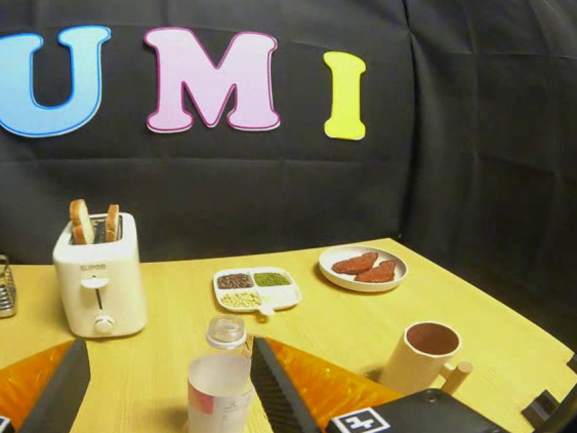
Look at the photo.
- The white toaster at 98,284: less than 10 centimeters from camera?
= No
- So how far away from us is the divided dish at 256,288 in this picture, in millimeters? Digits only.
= 573
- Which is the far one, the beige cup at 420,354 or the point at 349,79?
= point at 349,79
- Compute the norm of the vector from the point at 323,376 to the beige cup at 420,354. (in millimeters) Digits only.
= 266
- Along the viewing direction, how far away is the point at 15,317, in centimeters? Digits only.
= 37.4
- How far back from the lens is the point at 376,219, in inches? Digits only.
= 44.0
